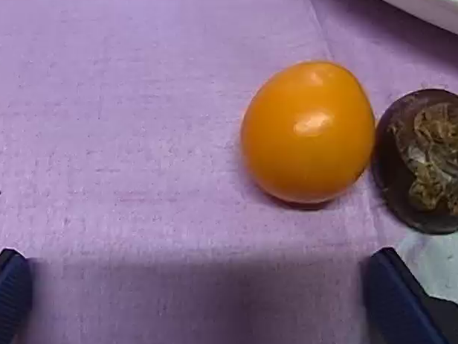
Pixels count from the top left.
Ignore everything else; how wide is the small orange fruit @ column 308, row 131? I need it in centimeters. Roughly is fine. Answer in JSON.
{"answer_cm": 4}
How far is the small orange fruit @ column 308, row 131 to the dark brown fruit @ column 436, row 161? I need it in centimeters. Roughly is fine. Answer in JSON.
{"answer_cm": 4}
